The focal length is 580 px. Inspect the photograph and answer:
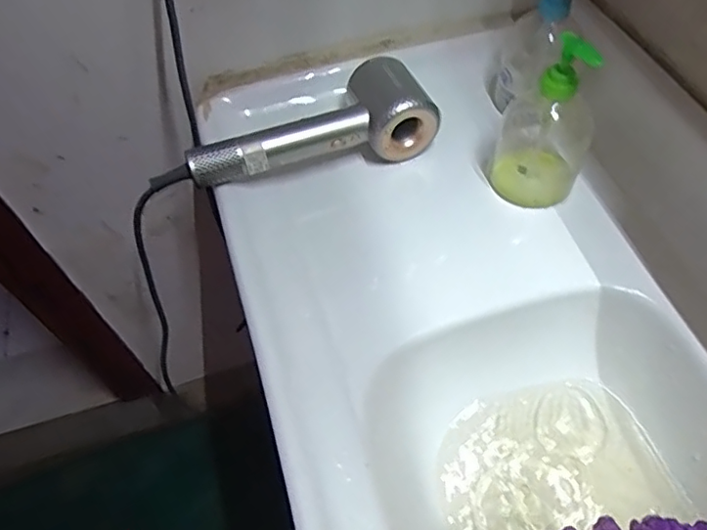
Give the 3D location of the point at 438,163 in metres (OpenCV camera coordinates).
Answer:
(0.096, -0.114, 0.649)

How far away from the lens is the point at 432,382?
1.732ft

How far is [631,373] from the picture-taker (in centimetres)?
53.7

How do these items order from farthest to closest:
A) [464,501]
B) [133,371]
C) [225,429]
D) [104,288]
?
[225,429] → [133,371] → [104,288] → [464,501]

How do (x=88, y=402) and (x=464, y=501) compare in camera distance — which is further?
(x=88, y=402)

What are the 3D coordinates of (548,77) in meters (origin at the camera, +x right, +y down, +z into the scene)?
(0.169, -0.162, 0.497)

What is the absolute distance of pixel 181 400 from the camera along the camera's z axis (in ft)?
4.193

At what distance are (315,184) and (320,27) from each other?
0.191 meters

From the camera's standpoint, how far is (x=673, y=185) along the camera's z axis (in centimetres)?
54.8

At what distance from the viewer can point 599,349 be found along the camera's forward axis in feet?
1.828

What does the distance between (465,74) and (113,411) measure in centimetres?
100.3

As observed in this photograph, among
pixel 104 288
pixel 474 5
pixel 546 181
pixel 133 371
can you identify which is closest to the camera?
pixel 546 181

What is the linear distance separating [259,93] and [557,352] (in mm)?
425

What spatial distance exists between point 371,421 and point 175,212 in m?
0.453

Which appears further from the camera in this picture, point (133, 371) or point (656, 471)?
point (133, 371)

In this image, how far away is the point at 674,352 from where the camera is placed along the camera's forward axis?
0.496 metres

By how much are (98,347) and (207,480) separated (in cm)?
51.2

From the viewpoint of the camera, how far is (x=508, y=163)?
0.587 m

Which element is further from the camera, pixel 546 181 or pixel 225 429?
pixel 225 429

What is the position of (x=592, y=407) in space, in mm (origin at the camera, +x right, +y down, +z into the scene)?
(236, 141, 560)

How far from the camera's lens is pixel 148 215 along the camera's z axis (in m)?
0.792

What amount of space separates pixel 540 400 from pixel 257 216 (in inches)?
13.15

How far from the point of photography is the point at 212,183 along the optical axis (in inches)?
22.33
